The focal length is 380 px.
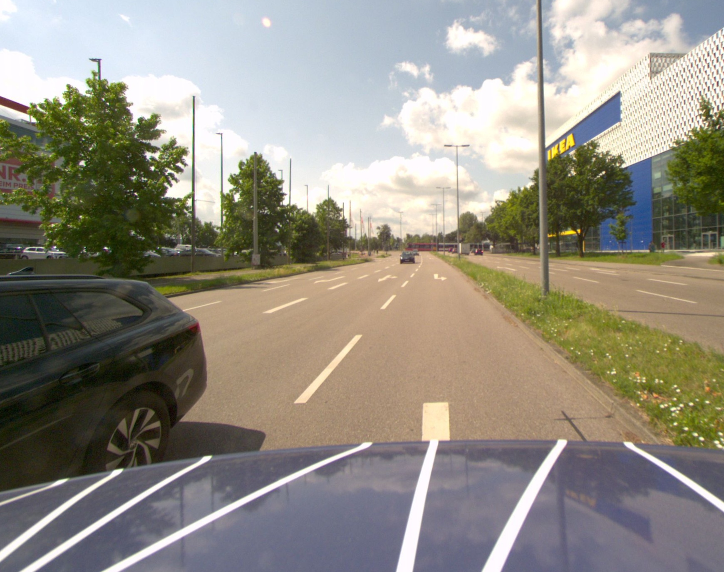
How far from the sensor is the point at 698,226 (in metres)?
62.5

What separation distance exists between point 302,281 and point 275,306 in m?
10.2

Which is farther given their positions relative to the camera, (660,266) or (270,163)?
(270,163)

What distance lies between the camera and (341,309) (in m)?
11.1

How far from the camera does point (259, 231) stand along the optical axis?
35.5m

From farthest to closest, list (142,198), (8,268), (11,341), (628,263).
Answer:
1. (628,263)
2. (8,268)
3. (142,198)
4. (11,341)

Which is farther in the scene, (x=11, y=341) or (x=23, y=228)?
(x=23, y=228)

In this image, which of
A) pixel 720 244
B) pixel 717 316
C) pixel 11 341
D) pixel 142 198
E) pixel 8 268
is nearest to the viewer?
pixel 11 341

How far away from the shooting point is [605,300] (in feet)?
33.5

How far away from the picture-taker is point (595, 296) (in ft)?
36.2

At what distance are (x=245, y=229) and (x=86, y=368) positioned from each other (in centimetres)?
3530

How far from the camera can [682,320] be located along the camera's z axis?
722 centimetres

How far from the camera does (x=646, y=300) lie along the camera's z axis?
1012 cm

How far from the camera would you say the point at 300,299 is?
1397 centimetres

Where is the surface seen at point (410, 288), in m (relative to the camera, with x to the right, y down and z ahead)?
(2.14, 0.11, 15.85)

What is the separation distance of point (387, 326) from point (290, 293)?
8.57 meters

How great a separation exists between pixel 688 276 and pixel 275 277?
79.6 feet

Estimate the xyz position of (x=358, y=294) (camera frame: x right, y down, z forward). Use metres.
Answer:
(-0.01, 0.29, 14.86)

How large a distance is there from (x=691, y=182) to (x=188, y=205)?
119 ft

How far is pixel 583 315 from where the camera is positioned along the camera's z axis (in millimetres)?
7251

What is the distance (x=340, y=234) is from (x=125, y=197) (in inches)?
1617

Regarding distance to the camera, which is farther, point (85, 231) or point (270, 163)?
point (270, 163)

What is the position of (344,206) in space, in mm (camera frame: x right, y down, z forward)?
(-2387, -13567, 65169)
